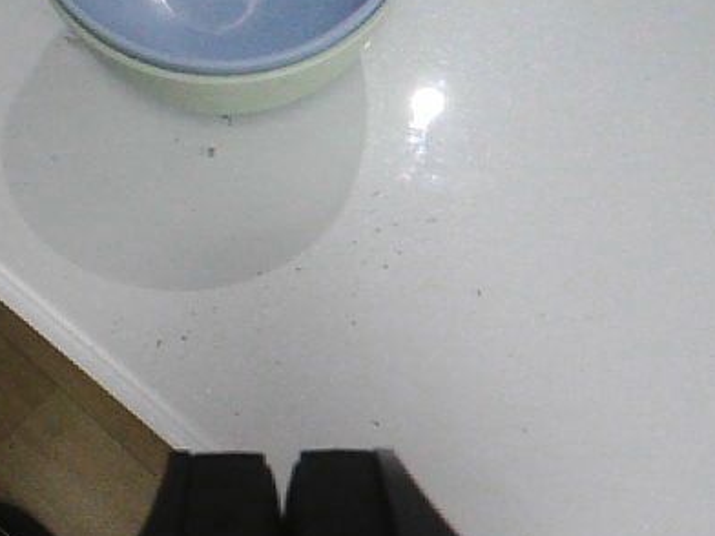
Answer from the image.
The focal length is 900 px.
The range from the camera to point <615, 53> is 15in.
The range from the camera to point <241, 365> is 12in.
The range from the camera to point <115, 525> is 38in.
The range from the camera to point <566, 4> is 15in.
